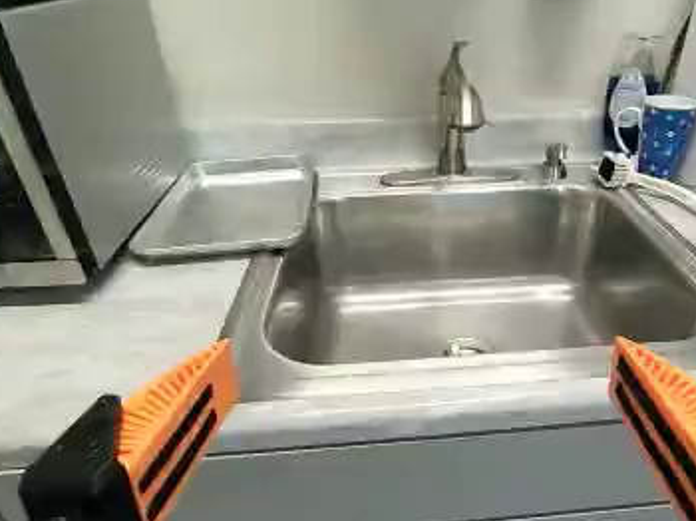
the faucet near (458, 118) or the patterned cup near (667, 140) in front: the faucet
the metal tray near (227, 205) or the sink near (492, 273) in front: the metal tray
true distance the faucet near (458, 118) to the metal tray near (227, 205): 42 centimetres
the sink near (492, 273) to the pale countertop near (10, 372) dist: 71 centimetres
